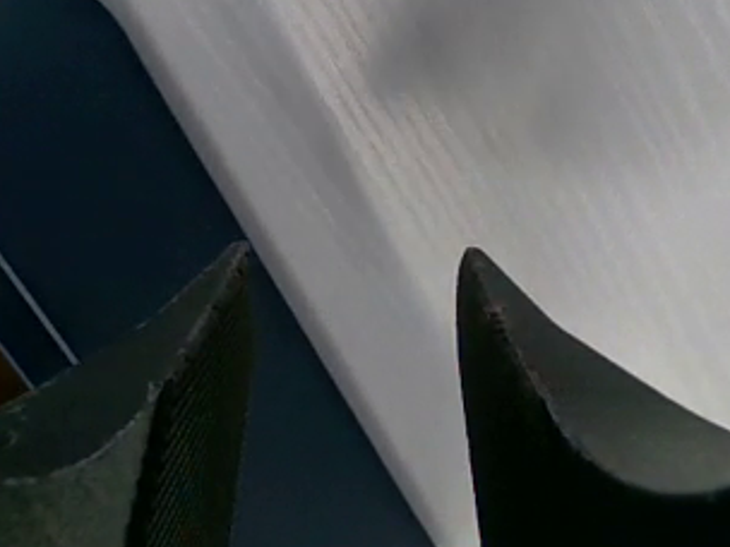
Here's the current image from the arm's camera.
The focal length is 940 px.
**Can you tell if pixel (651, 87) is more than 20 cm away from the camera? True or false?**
false

